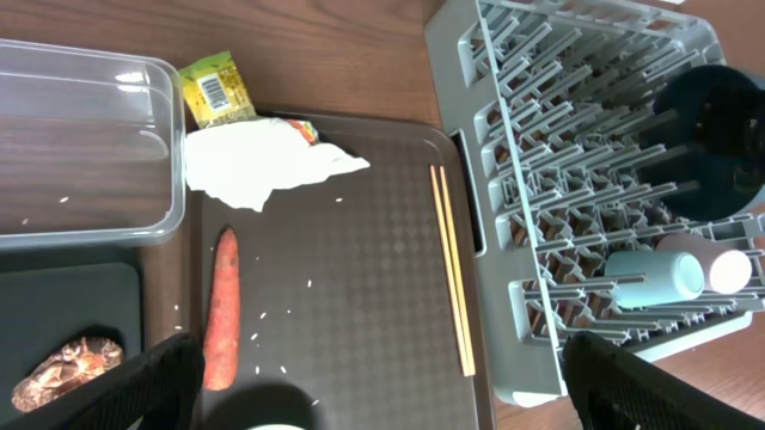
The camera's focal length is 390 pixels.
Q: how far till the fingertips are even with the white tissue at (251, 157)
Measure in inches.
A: About 10.5 in.
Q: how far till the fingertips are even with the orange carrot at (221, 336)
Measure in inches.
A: About 6.8 in.
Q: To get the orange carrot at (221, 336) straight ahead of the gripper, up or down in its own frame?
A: To aim directly at the orange carrot at (221, 336), the end effector must shift, in its own frame, down.
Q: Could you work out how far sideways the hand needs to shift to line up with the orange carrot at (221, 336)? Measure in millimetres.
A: For the orange carrot at (221, 336): 136 mm to the left.
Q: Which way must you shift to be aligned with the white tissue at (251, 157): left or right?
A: I'm going with left.
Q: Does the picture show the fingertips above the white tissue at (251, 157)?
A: No.
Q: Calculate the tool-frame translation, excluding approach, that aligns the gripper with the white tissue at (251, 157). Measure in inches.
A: The alignment correction needed for the white tissue at (251, 157) in the gripper's own frame is 4.8 in to the left and 1.4 in down.
